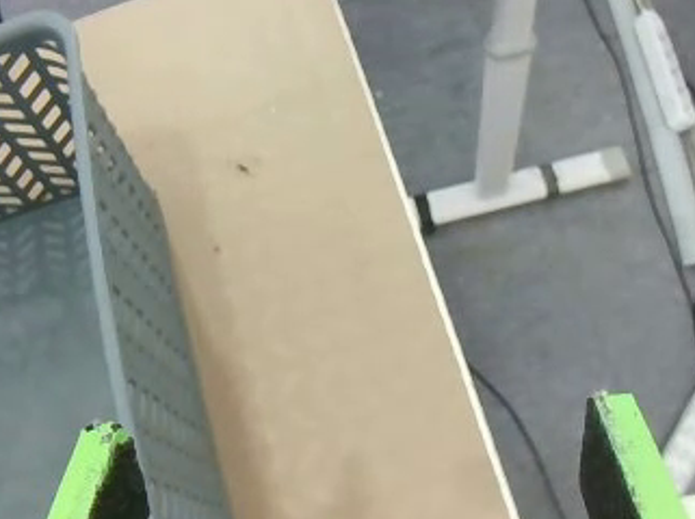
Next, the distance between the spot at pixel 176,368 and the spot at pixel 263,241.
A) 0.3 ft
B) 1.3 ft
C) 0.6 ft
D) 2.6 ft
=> A
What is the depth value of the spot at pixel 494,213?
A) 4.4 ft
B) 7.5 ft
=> A
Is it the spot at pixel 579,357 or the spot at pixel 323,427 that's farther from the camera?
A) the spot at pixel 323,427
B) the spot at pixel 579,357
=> B
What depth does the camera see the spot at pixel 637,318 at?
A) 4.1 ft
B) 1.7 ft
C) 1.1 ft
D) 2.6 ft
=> A
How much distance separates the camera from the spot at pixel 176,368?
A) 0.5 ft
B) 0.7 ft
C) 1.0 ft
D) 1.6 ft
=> C
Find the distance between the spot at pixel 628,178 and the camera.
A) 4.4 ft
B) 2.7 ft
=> A
